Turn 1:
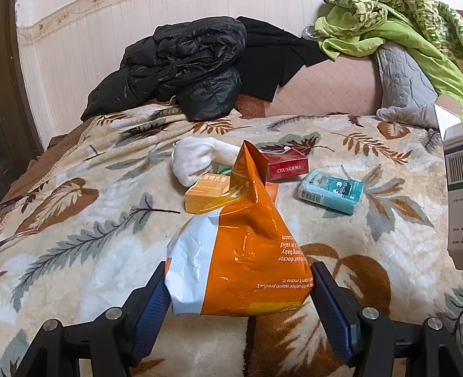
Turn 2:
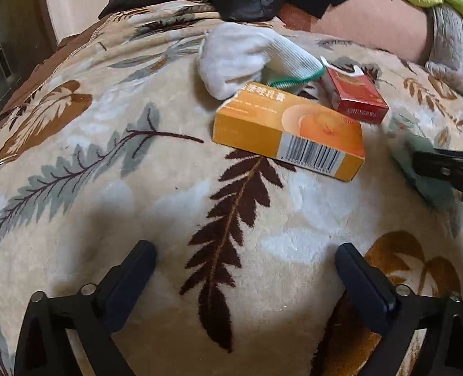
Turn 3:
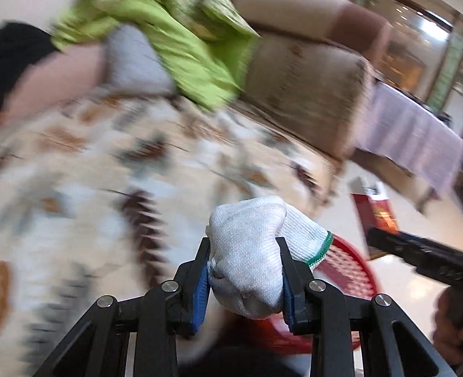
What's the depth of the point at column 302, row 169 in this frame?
50.9 centimeters
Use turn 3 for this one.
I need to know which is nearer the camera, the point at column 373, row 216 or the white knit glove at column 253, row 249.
the white knit glove at column 253, row 249
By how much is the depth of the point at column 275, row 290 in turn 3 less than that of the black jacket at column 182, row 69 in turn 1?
47.9 centimeters
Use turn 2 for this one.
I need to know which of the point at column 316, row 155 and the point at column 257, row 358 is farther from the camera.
the point at column 316, row 155
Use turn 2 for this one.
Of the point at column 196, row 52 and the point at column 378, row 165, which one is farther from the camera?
the point at column 196, row 52
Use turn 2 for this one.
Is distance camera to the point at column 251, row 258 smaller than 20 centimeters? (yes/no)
yes
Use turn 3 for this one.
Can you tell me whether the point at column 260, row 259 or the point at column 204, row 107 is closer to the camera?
the point at column 260, row 259
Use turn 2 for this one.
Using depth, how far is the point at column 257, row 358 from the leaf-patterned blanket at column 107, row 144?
17.2 centimeters
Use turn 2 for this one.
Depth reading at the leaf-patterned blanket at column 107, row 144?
14.8 centimeters
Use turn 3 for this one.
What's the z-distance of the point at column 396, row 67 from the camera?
288.6 centimeters
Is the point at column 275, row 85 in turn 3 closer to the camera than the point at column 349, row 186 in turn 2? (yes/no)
no
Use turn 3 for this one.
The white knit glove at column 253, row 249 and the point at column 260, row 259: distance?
0.6 centimeters
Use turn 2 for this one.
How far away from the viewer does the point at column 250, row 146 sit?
14.2 centimeters
